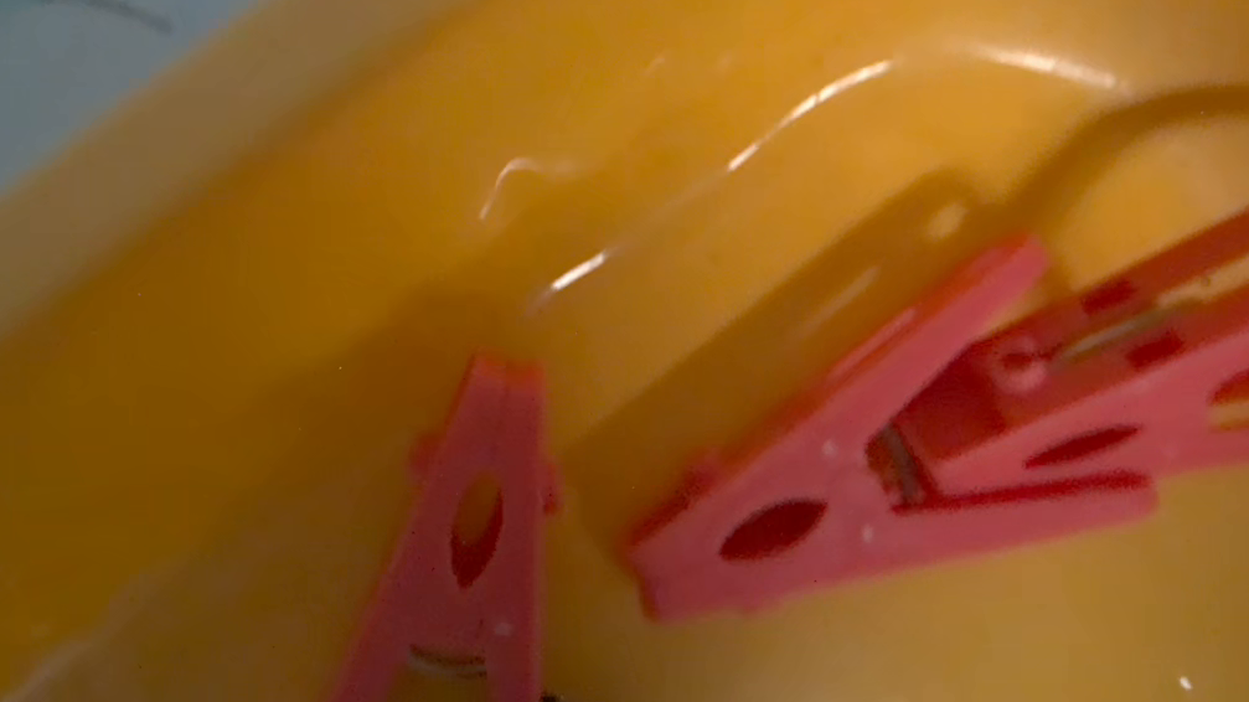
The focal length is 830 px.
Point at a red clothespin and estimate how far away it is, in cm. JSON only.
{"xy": [450, 608], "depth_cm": 9.8}
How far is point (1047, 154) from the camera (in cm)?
9.4
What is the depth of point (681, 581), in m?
0.098
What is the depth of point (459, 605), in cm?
9.7
